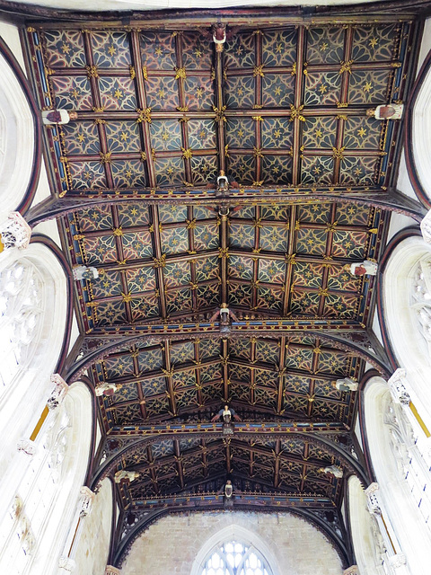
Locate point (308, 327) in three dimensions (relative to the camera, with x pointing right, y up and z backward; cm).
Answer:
(271, -117, -1367)

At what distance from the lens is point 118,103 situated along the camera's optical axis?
10938 mm

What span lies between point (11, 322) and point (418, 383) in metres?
9.39

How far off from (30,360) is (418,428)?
9.07m

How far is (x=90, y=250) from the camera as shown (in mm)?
12672

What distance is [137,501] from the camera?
17.7 metres

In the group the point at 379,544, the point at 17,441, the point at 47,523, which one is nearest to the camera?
the point at 17,441

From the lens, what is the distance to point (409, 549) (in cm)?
1141

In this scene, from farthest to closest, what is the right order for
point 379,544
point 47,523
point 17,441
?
1. point 379,544
2. point 47,523
3. point 17,441

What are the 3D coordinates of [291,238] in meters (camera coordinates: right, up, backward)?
(2.10, 1.36, -12.97)

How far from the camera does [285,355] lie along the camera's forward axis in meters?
15.0

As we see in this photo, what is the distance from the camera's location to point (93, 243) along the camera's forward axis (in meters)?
12.6

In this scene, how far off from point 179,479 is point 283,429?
213 inches

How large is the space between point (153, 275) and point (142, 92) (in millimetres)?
4984

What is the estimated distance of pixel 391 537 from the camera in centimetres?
1189

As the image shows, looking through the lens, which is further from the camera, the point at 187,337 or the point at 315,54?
the point at 187,337

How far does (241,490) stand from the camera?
1809 centimetres

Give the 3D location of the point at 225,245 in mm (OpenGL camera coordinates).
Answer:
(301, 1218, -13664)

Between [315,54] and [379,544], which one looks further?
[379,544]

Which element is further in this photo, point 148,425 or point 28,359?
point 148,425

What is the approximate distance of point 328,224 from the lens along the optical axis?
12.5 metres

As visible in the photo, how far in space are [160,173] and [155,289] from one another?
3.44 metres

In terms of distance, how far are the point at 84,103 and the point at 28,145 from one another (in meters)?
1.67
